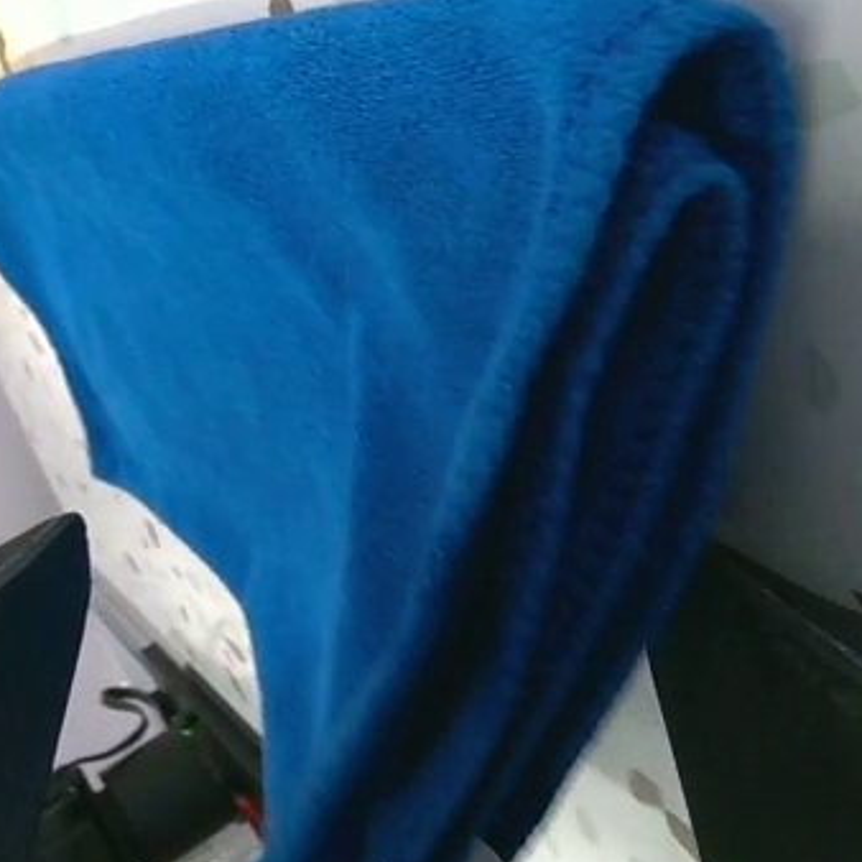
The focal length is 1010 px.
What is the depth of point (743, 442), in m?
0.126
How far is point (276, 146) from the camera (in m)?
0.154
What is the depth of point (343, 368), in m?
0.175
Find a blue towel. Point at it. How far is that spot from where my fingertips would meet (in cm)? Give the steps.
Where the fingertips would meet: pixel (362, 542), depth ≈ 14.9 cm
Blue towel: pixel (394, 279), depth ≈ 14.3 cm
Forward = object depth - fingertip depth = 14.3 - 14.9 = -0.6 cm
Right of the fingertips ≈ 0.4 cm
Down from the fingertips ≈ -3.8 cm
Total distance = √(forward² + right² + down²) = √((-0.6)² + 0.4² + (-3.8)²) = 3.9 cm
